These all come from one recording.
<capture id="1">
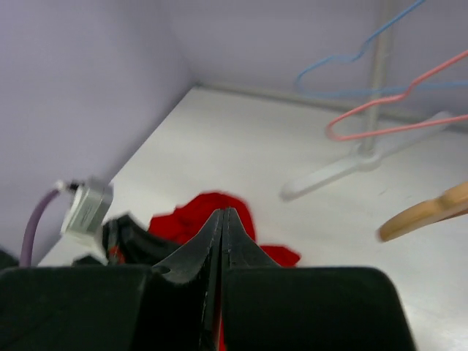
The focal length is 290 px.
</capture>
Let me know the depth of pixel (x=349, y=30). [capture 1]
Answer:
Around 57.7 centimetres.
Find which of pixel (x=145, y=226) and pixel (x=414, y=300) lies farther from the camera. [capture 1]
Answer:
The more distant is pixel (x=145, y=226).
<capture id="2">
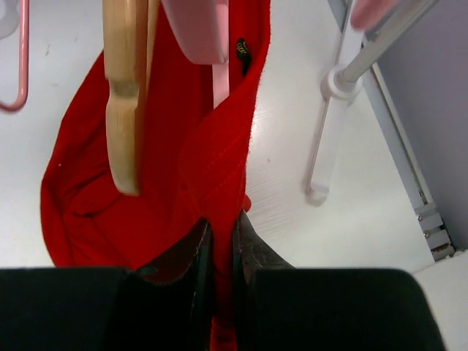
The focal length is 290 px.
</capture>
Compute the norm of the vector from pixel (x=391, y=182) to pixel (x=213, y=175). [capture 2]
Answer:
Estimated: 43.4 centimetres.
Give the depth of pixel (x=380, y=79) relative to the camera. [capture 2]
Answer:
Somewhere near 49.5 centimetres.
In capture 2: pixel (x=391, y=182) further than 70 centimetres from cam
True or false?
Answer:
False.
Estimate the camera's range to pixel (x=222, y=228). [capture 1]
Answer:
Pixel (x=222, y=228) sits about 11.2 centimetres away.
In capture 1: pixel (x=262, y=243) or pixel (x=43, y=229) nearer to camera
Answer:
It's pixel (x=262, y=243).
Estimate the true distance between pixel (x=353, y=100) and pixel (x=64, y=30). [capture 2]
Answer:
Straight line: 46.2 centimetres.
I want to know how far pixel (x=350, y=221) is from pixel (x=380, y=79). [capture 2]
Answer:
Just about 25.2 centimetres.
